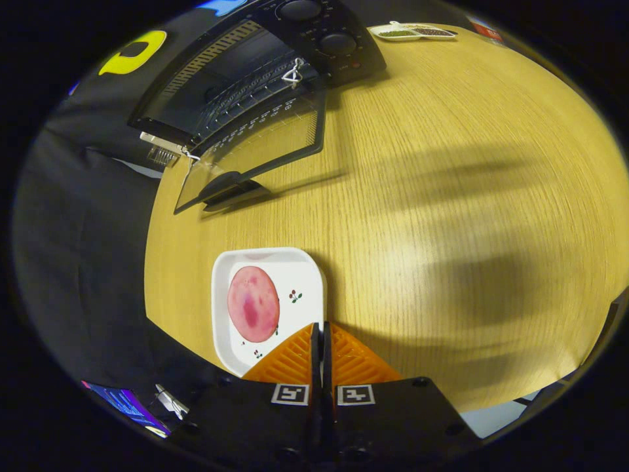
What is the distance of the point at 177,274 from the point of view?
332mm

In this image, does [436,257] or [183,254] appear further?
[183,254]

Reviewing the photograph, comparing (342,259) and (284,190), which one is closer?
(342,259)

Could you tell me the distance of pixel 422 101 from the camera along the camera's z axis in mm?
138

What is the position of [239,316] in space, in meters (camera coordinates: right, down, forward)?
(-0.077, 0.092, 0.193)

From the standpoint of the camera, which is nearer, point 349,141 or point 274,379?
point 274,379

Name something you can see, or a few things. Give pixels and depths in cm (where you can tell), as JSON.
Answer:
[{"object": "black toaster oven", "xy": [242, 72]}, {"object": "small white divided dish", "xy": [413, 31]}, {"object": "white square plate", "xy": [302, 278], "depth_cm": 16.8}, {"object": "handle", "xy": [230, 190]}]

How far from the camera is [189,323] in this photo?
0.288 metres

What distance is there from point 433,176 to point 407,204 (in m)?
0.032

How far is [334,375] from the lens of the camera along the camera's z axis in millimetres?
79

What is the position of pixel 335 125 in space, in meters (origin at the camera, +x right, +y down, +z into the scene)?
(0.019, -0.126, 0.187)

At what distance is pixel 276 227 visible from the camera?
0.673 ft

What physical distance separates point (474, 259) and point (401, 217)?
0.060 metres

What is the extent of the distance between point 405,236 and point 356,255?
1.56 inches

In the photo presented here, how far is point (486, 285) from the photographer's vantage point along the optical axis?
0.099 metres

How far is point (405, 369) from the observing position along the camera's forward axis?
115 mm

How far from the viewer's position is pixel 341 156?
0.177 metres

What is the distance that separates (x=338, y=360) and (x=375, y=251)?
8.7 cm
